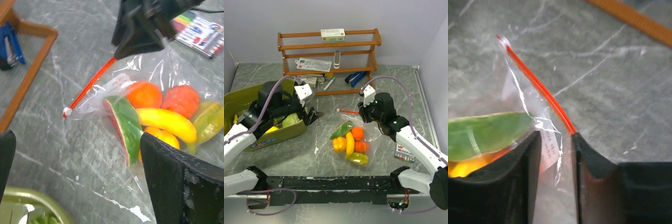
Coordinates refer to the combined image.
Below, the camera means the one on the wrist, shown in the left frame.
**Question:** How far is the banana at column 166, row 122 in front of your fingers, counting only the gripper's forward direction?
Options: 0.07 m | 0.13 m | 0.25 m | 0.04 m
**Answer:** 0.13 m

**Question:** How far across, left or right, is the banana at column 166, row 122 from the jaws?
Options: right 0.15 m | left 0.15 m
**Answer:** right 0.15 m

